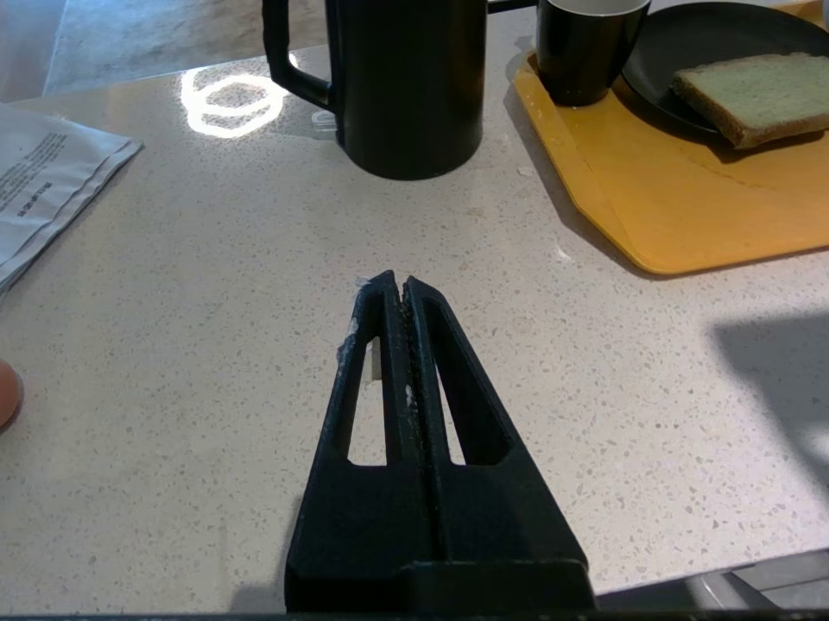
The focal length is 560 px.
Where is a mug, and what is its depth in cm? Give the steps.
Pixel: (586, 37)
Edges: (537, 53), (629, 53)
Span in the image = 629 - 537 = 92 px
Actual span ≈ 7.9 cm
Depth = focal length · actual span / span in the image = 560 · 7.9 / 92 = 48.1 cm
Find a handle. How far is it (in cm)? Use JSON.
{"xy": [295, 80], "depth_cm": 50.8}
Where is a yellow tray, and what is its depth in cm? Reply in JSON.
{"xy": [702, 205], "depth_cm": 46.0}
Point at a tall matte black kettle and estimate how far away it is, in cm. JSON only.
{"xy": [402, 91], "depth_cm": 45.2}
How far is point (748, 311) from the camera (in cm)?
40.4
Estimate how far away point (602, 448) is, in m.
0.362
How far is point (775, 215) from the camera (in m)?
0.447
